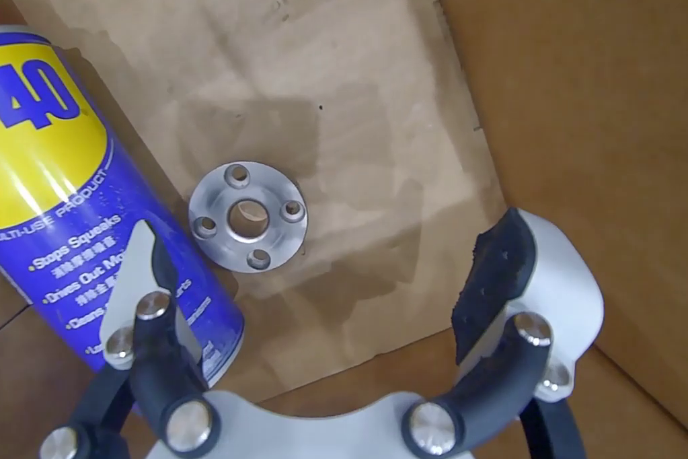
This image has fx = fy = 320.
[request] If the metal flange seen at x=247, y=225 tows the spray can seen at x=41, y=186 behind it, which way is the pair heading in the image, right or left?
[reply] right
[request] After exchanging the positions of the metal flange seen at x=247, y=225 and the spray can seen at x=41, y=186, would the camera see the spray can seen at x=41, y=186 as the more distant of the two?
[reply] yes
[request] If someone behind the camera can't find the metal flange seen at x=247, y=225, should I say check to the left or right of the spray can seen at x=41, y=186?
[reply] right
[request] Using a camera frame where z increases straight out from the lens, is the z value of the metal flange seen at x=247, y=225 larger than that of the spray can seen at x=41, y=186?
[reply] yes
